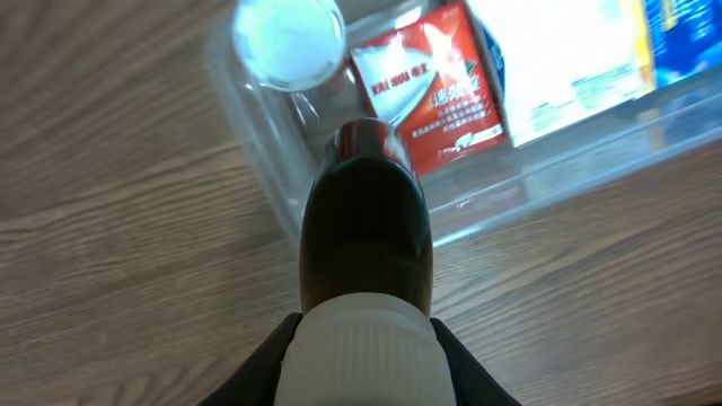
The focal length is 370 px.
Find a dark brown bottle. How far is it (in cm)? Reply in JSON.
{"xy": [364, 235], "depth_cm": 8.9}
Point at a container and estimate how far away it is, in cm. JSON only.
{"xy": [508, 181], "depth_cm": 27.6}
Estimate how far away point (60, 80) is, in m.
0.244
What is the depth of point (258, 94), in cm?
25.1
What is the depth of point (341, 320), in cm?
7.0
